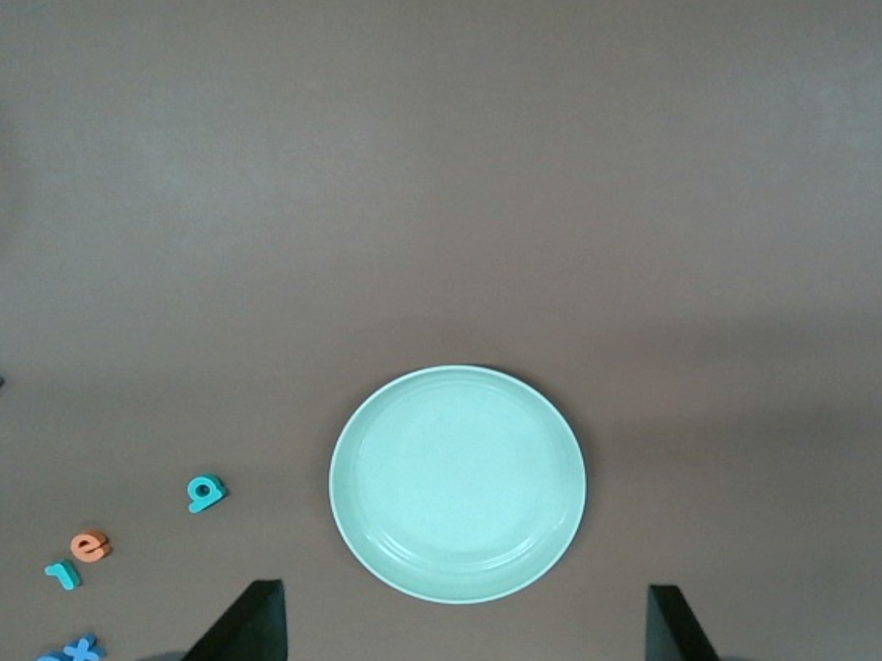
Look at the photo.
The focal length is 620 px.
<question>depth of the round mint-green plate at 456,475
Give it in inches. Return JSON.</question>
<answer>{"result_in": 19.5}</answer>
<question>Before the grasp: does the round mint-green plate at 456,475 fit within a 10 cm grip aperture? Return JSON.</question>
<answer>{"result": false}</answer>
